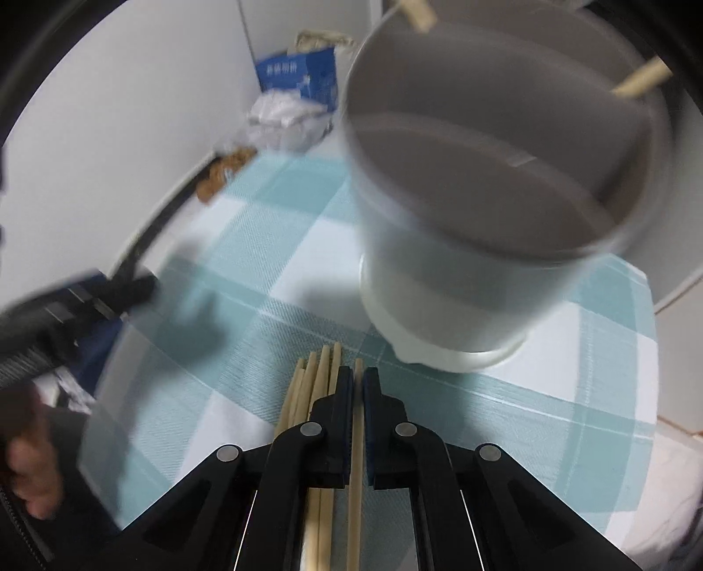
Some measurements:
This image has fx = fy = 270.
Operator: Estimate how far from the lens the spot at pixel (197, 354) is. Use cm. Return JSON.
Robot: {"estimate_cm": 15.9}
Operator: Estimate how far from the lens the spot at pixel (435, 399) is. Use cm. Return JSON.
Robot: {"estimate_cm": 14.0}
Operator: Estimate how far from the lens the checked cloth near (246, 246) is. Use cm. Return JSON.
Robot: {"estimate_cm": 19.8}
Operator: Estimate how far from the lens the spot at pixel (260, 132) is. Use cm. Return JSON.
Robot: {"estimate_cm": 85.5}
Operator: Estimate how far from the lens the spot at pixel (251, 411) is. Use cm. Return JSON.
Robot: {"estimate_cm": 14.1}
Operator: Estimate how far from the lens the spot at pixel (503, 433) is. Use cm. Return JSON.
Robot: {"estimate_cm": 12.6}
